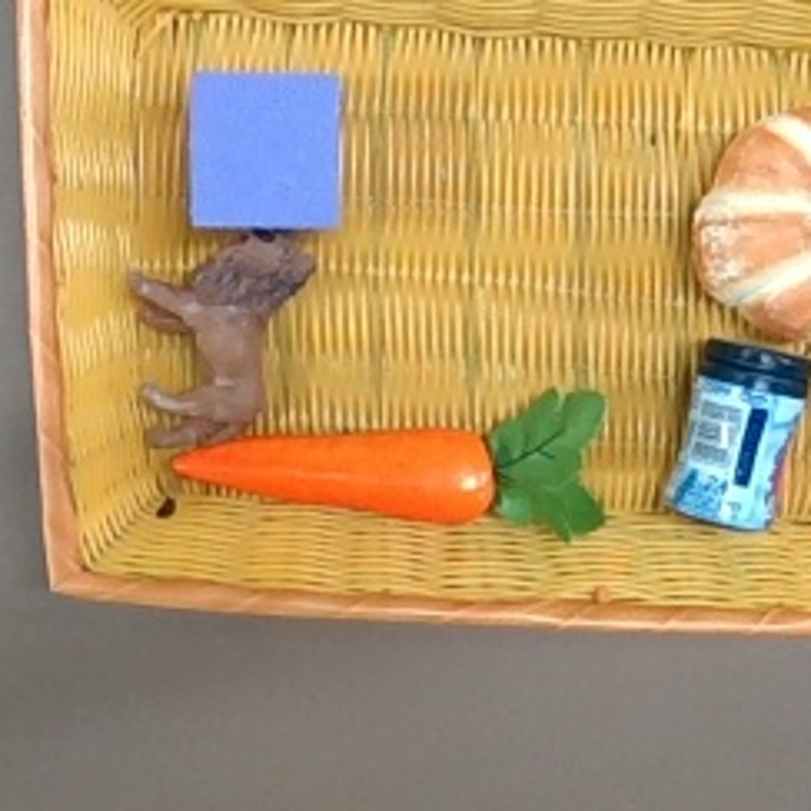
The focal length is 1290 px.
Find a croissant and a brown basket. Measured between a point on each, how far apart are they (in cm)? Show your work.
Croissant: at (772, 257), depth ≈ 53.3 cm
Brown basket: at (550, 74), depth ≈ 56.4 cm
Gap in the image plane ≈ 12.2 cm
Depth gap = 56.4 - 53.3 = 3.1 cm
Total distance = sqrt(gap in the image plane^2 + depth gap^2) = sqrt(12.2^2 + 3.1^2) = 12.6 cm
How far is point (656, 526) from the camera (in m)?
0.589
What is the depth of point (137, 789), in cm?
62.8
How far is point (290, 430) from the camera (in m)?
0.591
